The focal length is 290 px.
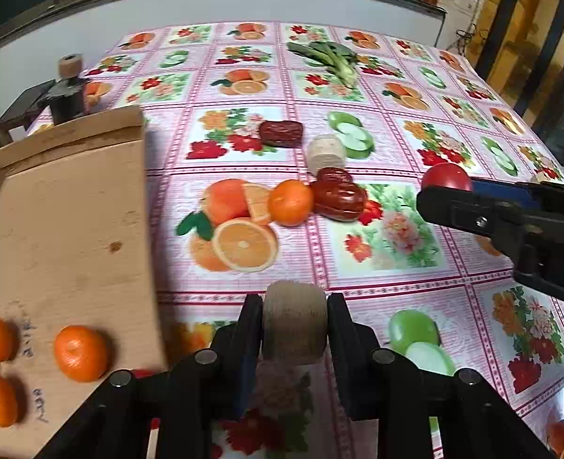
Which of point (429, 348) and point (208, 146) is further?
point (208, 146)

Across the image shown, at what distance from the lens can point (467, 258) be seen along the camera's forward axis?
21.4 cm

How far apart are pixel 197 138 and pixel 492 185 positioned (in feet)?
0.861

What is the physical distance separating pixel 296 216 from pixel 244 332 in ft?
0.397

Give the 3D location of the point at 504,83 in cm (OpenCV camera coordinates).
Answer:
(109.1, -72.3, 96.5)

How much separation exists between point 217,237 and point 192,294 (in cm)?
4.8

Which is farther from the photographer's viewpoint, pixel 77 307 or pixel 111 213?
pixel 111 213

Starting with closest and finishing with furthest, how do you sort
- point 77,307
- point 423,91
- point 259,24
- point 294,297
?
point 294,297, point 77,307, point 423,91, point 259,24

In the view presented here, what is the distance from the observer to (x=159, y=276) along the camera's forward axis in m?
0.184

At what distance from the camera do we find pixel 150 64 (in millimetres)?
406

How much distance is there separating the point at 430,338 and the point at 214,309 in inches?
5.78

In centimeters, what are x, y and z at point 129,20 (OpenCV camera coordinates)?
(-73.1, -97.7, 95.1)

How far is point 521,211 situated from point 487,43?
1661 millimetres

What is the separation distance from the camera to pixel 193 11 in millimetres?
990

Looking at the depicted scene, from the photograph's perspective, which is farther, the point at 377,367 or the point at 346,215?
the point at 346,215

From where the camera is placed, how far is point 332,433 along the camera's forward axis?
13.2 cm

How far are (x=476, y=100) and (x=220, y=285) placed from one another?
0.589 meters

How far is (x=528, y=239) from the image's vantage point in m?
0.064

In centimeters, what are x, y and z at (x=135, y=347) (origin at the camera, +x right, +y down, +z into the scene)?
(-9.0, 7.1, 14.9)

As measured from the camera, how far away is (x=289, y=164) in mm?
264

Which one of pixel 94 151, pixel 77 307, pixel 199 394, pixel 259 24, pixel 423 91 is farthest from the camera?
pixel 259 24

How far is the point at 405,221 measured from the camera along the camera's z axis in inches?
9.15

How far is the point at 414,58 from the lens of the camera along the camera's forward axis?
0.506m
